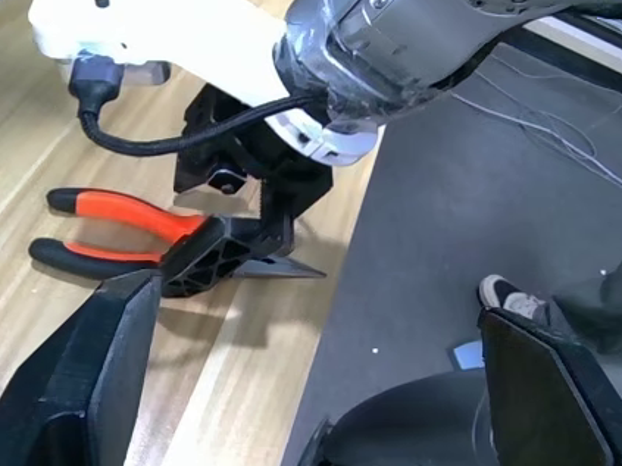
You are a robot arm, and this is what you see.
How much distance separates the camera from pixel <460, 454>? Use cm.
around 41.1 centimeters
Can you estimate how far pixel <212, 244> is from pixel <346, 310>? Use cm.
around 81.6 centimeters
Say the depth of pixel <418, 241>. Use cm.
around 119.6 centimeters
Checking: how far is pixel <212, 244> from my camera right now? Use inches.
around 10.2 inches
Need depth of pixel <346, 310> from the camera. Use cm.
around 105.6 centimeters
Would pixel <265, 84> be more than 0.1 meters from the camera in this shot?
yep
